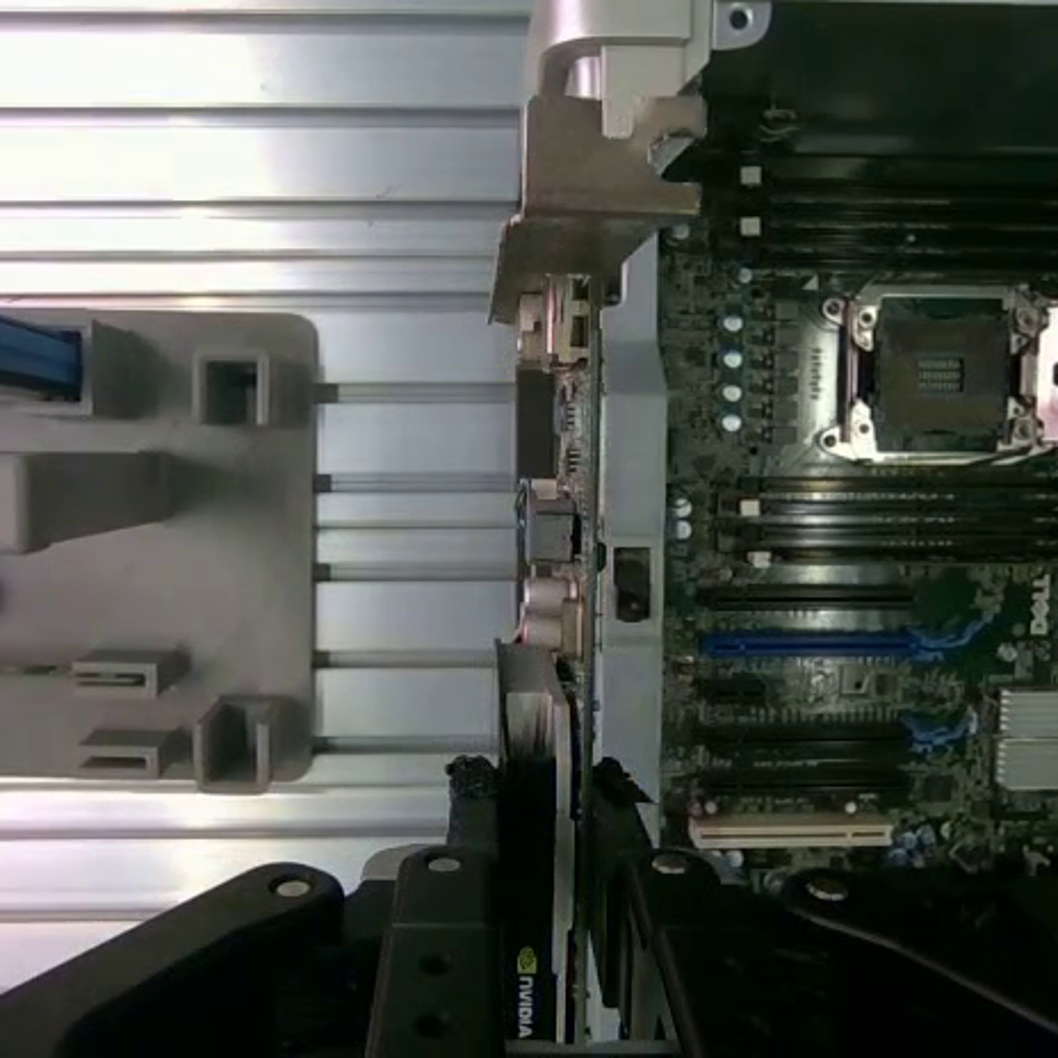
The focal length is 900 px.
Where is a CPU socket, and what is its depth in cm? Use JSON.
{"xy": [936, 356], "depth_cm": 38.0}
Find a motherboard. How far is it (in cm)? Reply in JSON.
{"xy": [949, 603], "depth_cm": 39.0}
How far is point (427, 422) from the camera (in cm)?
40.1
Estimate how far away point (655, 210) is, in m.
0.114
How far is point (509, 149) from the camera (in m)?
0.390
